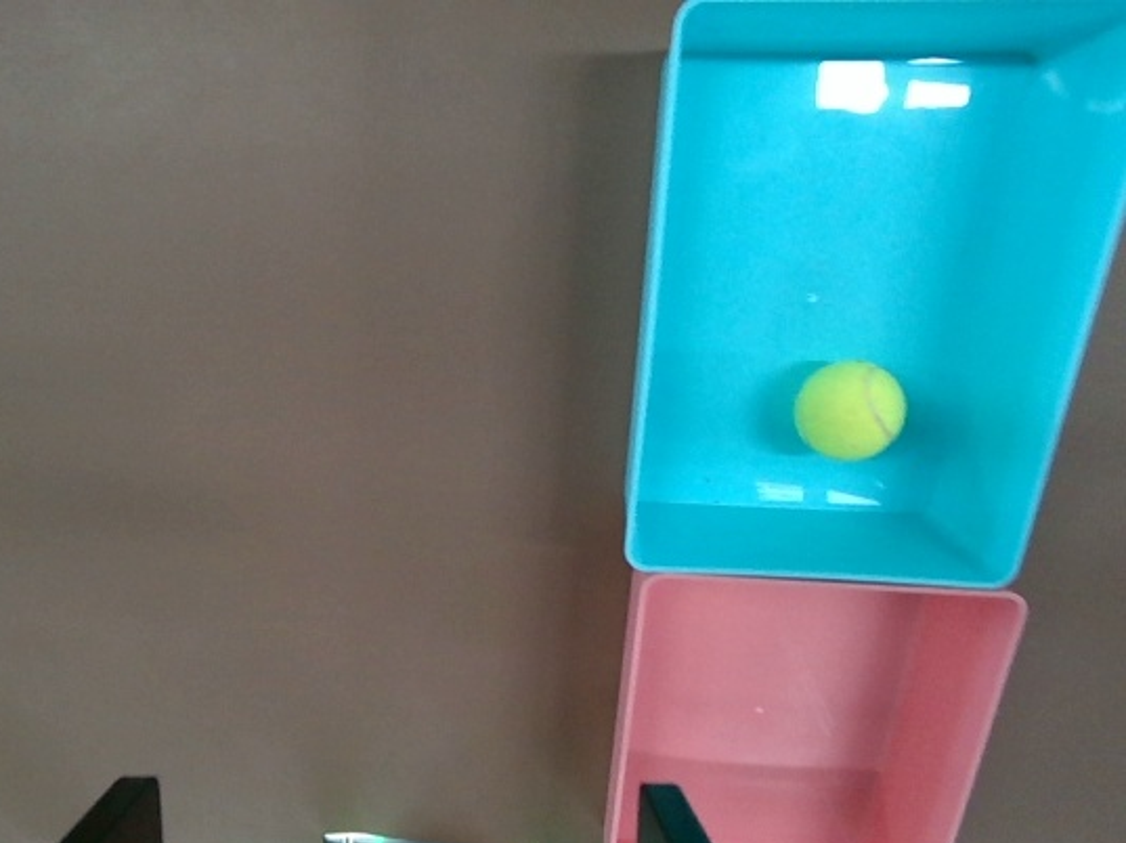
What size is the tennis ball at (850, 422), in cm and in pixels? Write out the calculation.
True size ~ 6.3 cm
Opposite edges: (850, 361), (850, 460)
Apparent size = 460 - 361 = 99 px
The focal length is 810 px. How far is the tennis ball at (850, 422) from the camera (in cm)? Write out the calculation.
Distance from the camera = focal length * true size / apparent size = 810 * 6.3 / 99 = 51.5 cm
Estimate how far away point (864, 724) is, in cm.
65.1
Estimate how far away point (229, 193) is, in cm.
55.0
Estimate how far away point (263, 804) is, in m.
0.732
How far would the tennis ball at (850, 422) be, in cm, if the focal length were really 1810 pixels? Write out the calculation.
Distance from the camera = focal length * true size / apparent size = 1810 * 6.3 / 99 = 115.2 cm
